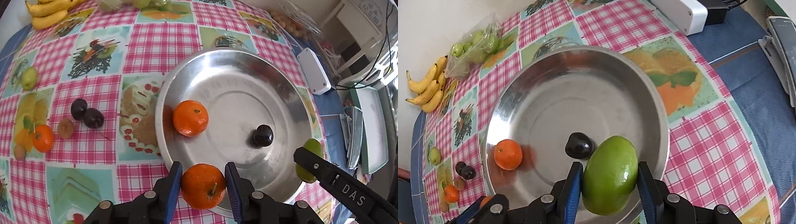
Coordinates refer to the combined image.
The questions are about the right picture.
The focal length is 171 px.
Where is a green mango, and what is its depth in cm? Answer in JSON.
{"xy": [610, 174], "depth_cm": 10.2}
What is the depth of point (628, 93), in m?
0.19
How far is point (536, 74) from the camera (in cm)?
22.2
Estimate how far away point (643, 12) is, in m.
0.24
